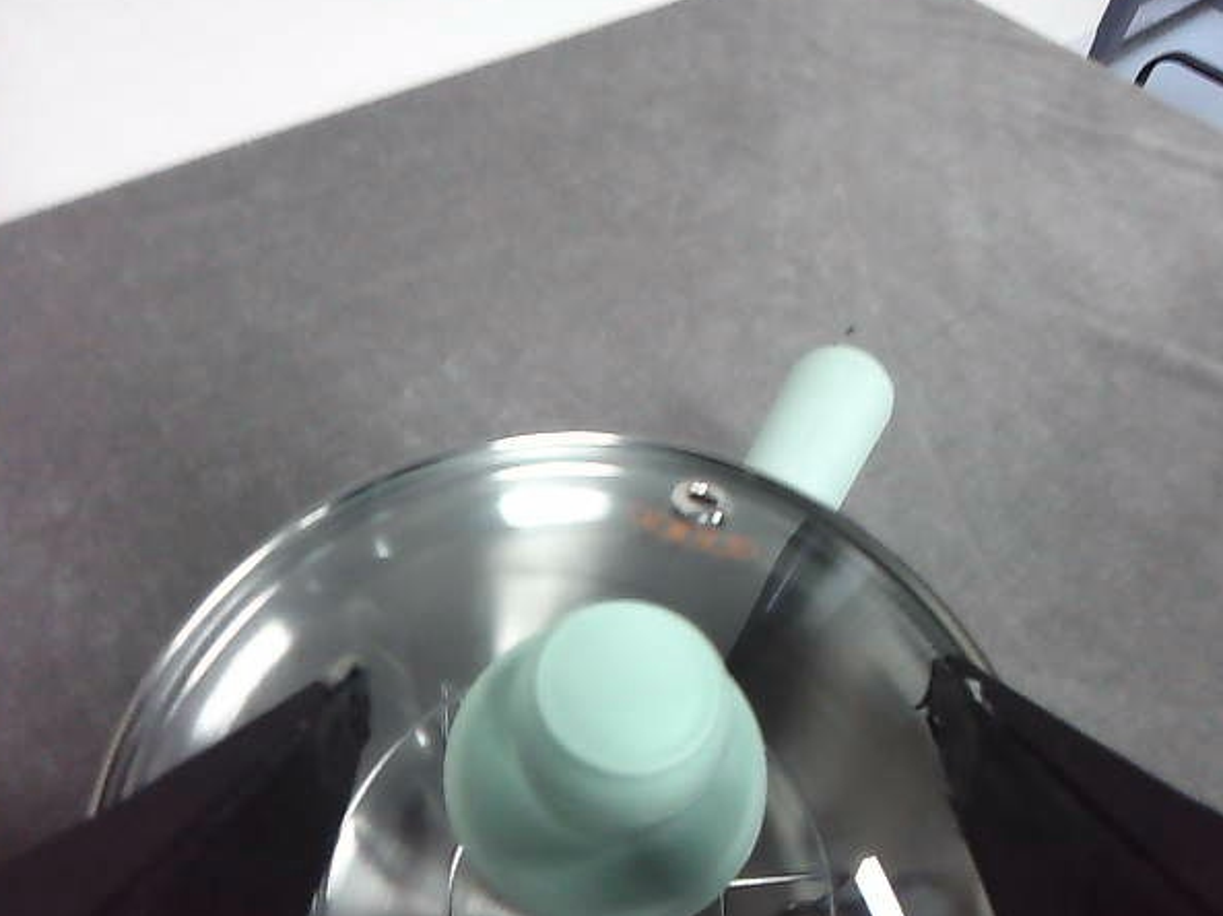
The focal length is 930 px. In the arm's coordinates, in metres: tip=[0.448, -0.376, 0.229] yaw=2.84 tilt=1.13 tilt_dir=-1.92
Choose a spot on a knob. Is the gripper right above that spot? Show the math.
Knob: at (605, 766)
Spot straight below the gripper: (655, 707)
Offset right in the picture ≈ -0.006 m
Offset up in the picture ≈ -0.007 m
Picture right, in the arm's axes = (cos(yaw), sin(yaw)) = (cos(2.84), sin(2.84)) = (-0.955, 0.297)
Picture up, in the arm's axes = (-sin(yaw), cos(yaw)) = (-0.297, -0.955)
Move = offset right · picture right + offset up · picture up = -0.006 · (-0.955, 0.297) + (-0.007) · (-0.297, -0.955) = (0.008, 0.005) m
Target = tip + move = (0.448, -0.376) + (0.008, 0.005) = (0.456, -0.371) m
Length of the move = √(0.008² + 0.005²) = 0.009 m
Lined up (within 0.02 m)? 0.009 < 0.02, so yes
